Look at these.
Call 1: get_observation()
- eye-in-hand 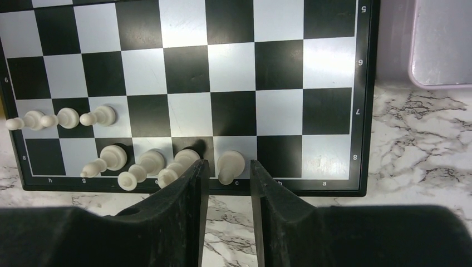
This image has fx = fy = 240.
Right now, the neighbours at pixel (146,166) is 62 millimeters from the gripper tips.
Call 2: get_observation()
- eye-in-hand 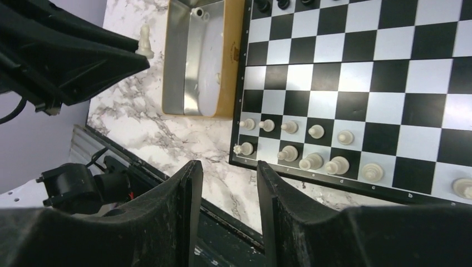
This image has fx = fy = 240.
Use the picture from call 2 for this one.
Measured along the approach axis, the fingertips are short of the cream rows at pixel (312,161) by 73 millimeters.
